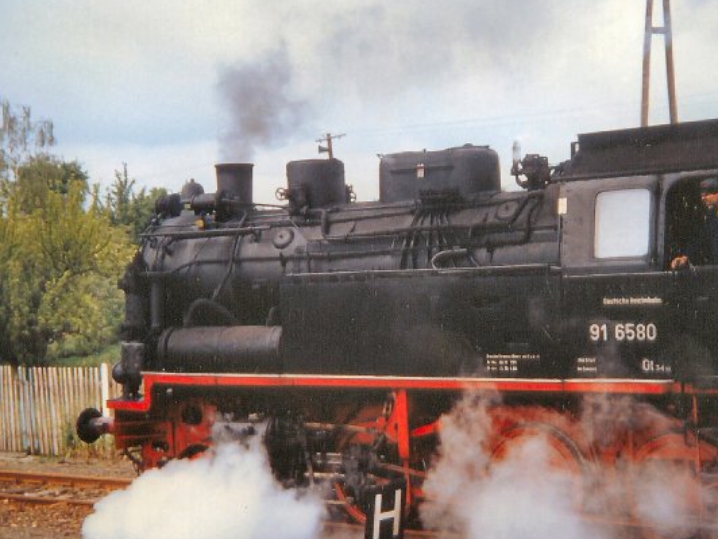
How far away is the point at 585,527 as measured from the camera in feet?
24.6

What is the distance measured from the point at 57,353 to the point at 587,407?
23045mm

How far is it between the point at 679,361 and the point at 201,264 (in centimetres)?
571

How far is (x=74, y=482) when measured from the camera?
41.1ft

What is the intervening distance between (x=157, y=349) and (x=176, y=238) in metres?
1.33

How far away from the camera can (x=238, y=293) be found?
10412mm

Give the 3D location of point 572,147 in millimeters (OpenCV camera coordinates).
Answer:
(1707, -970, 7529)

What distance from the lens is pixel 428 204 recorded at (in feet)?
30.5

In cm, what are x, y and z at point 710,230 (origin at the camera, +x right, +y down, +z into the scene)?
(258, -29, 687)

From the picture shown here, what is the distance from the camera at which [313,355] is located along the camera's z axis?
8751 mm

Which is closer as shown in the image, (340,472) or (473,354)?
(473,354)

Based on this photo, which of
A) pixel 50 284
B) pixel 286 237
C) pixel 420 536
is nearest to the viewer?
pixel 420 536

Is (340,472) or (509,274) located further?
(340,472)

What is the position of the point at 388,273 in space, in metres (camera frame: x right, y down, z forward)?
(0.25, 0.03, 8.27)

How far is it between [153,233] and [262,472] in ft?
11.3

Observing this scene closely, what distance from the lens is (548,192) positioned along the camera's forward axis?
8.31 m

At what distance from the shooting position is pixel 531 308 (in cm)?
746

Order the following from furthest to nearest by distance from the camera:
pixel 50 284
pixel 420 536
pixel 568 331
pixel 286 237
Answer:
pixel 50 284 → pixel 286 237 → pixel 420 536 → pixel 568 331

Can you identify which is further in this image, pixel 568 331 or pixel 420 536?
pixel 420 536

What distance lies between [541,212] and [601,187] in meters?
1.09

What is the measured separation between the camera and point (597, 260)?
7.19 m

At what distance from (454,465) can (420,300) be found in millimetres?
1464

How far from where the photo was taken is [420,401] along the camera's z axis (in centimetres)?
838
